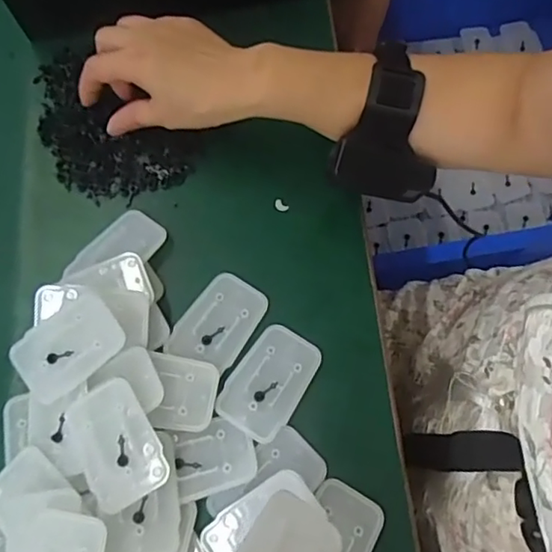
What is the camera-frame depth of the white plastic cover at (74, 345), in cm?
35.9
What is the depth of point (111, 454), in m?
0.34
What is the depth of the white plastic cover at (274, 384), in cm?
37.5
